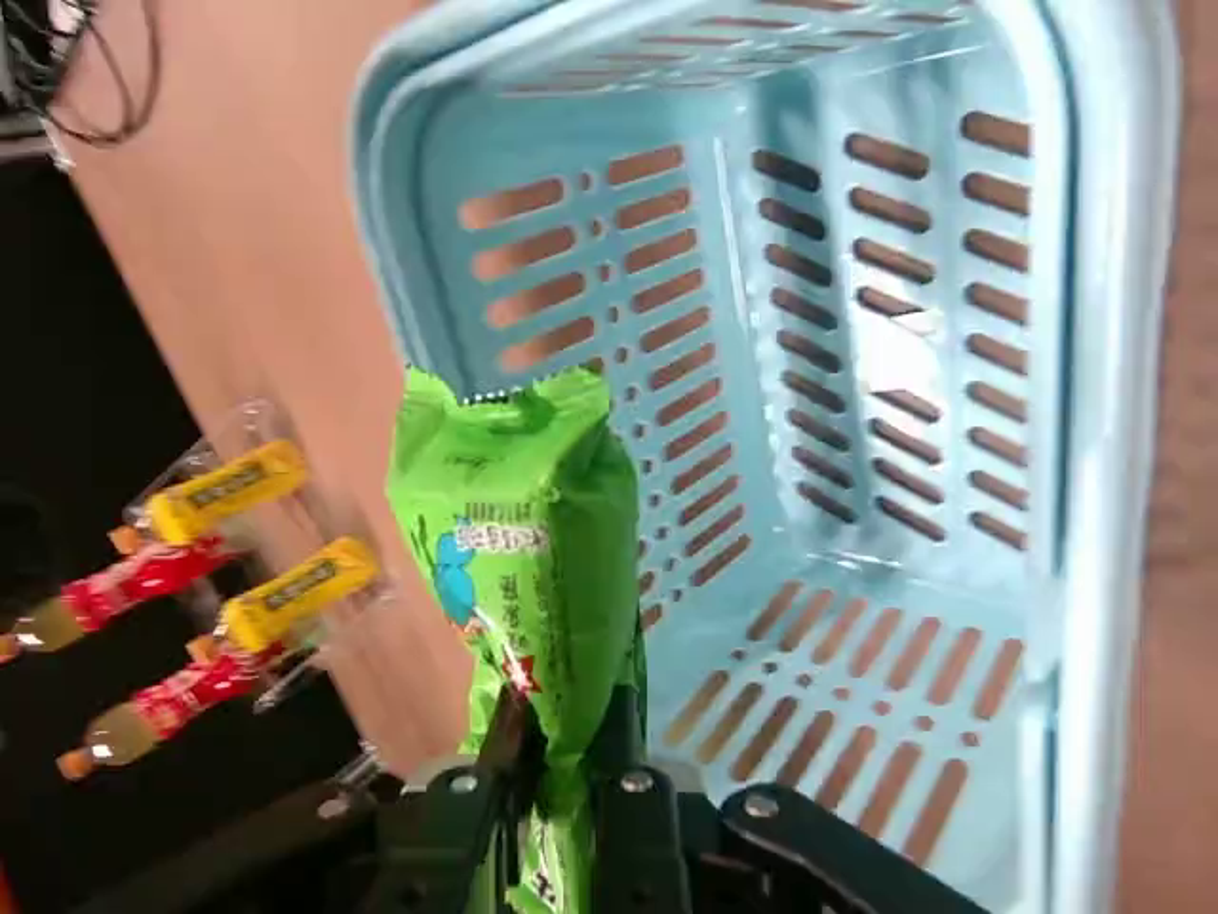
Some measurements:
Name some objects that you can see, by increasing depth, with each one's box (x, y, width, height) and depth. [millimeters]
1. light blue plastic basket: [352, 0, 826, 914]; 335 mm
2. yellow packet: [145, 440, 163, 106]; 802 mm
3. yellow packet: [221, 537, 158, 116]; 813 mm
4. bottle with red label: [57, 640, 223, 141]; 840 mm
5. bottle with red label: [0, 537, 238, 124]; 863 mm
6. black cable: [13, 0, 149, 149]; 930 mm

